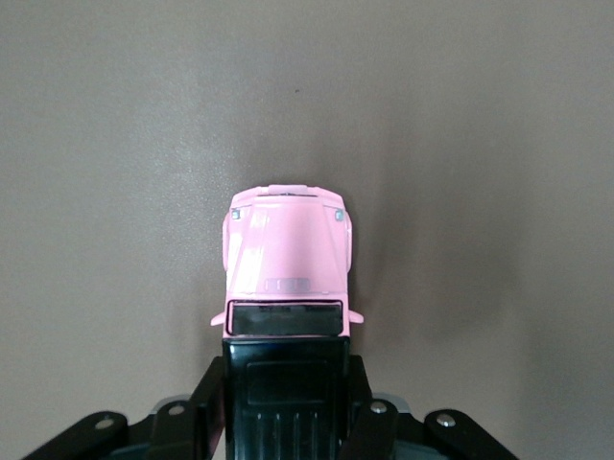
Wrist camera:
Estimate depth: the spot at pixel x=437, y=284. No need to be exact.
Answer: about 17 centimetres
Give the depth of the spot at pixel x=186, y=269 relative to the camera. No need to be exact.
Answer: about 17 centimetres
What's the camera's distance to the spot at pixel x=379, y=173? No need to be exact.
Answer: about 17 centimetres
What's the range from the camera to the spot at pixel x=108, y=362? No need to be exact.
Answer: about 17 centimetres
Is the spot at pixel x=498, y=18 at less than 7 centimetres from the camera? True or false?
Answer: false
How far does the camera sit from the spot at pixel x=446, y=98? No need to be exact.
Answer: about 17 centimetres
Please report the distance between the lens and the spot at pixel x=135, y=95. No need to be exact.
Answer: about 16 centimetres
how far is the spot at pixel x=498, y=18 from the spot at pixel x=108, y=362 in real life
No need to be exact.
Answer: about 24 centimetres
